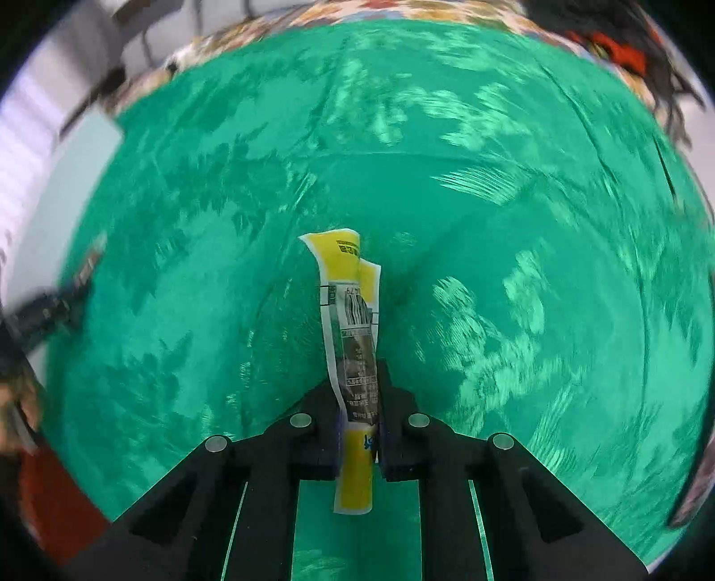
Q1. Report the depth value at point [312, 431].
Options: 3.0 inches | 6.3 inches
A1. 3.0 inches

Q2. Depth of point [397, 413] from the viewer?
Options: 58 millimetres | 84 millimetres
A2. 84 millimetres

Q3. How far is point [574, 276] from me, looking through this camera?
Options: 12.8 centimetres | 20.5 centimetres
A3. 12.8 centimetres

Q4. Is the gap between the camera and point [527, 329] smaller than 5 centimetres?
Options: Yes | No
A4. No

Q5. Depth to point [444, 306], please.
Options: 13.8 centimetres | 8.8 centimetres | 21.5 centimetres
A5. 13.8 centimetres

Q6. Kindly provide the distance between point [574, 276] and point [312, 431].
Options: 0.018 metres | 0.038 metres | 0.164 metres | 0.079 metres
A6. 0.164 metres

